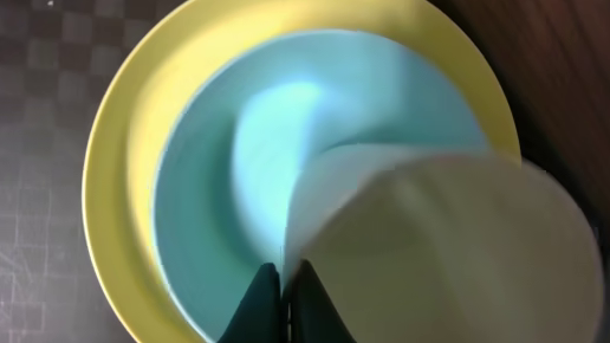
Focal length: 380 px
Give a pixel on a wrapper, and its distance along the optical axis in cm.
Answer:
Not in frame
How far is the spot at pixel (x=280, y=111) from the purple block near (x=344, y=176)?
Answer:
Not in the image
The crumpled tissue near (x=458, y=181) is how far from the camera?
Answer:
No crumpled tissue visible
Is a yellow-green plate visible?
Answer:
Yes
